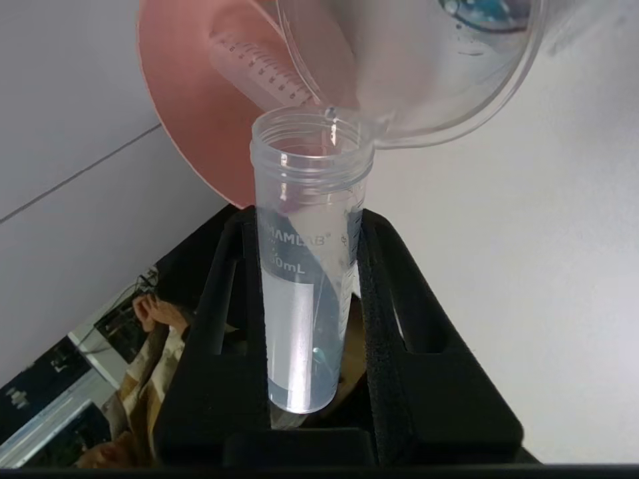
> What's the range from the camera to the spot at (x=583, y=330)?
29.1 cm
> What's the range from the camera to the spot at (x=18, y=316)?
47.9 cm
> What's the range from the camera to the spot at (x=112, y=128)?
38.9 cm
> What's the range from the camera to the spot at (x=567, y=373)?
32.3 cm
> What's the range from the camera to the spot at (x=549, y=325)?
30.6 cm
> What's the range from the camera to the spot at (x=436, y=136)?
26.7 cm
> From where this photo was taken, how far away is the spot at (x=445, y=381)?
7.6 cm
